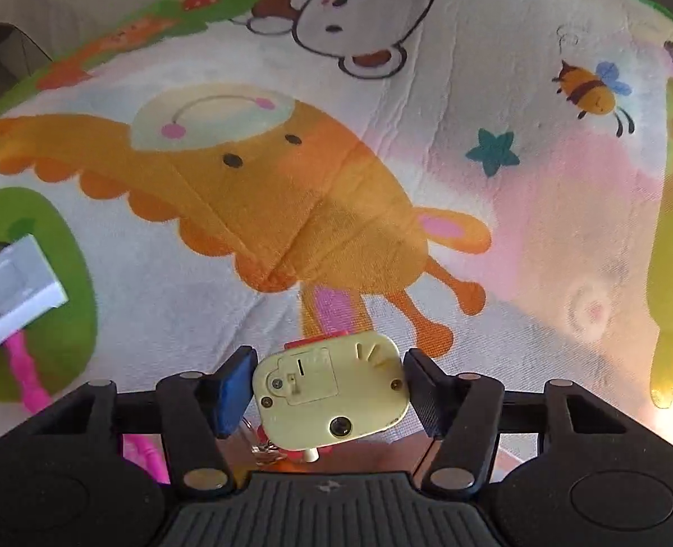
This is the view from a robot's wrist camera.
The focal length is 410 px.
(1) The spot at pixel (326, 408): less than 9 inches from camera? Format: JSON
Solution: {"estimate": true}
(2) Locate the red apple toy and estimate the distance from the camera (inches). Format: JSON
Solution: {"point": null, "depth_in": null}
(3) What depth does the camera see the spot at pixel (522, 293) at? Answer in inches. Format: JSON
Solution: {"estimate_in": 11.7}
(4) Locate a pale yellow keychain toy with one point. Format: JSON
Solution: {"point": [329, 397]}
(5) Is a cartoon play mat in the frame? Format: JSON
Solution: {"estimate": true}
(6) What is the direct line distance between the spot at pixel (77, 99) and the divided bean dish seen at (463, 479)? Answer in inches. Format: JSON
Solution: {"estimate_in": null}
